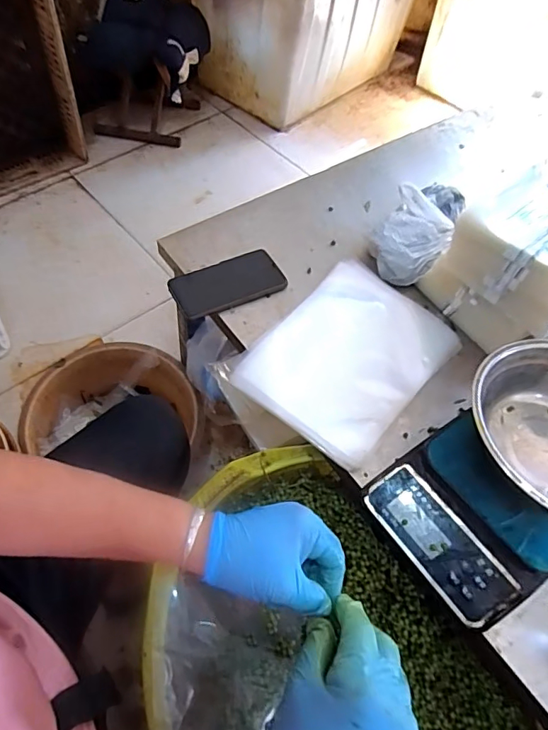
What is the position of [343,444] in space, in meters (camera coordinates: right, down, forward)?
(0.070, 0.085, 0.543)

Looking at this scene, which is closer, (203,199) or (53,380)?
(53,380)

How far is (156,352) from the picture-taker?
93.2 centimetres

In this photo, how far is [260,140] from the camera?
1590 mm

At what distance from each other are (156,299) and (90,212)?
39.7cm

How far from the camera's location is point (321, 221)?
754 millimetres

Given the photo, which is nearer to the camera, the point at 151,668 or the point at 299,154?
the point at 151,668

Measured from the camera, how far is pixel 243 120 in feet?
5.369

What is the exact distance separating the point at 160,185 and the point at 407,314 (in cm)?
103.2

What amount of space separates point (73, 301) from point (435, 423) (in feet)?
3.022

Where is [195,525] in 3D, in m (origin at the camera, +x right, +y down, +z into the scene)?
(-0.063, 0.119, 0.357)

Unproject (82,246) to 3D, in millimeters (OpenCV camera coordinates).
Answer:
(-535, -332, 1241)

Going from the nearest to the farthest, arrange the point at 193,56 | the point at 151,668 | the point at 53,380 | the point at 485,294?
the point at 151,668 → the point at 485,294 → the point at 53,380 → the point at 193,56

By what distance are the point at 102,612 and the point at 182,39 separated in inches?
57.58

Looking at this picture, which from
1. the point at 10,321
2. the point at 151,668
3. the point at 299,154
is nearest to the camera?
the point at 151,668

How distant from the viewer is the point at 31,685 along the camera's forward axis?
1.116 ft

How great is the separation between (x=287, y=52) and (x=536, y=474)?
143.7cm

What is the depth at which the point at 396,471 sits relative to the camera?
51.4 centimetres

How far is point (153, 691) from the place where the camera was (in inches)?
17.30

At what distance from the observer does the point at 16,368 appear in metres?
1.016

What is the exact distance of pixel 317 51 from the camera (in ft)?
4.965

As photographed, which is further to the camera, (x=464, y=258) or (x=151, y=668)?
(x=464, y=258)

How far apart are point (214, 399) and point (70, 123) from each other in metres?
1.070
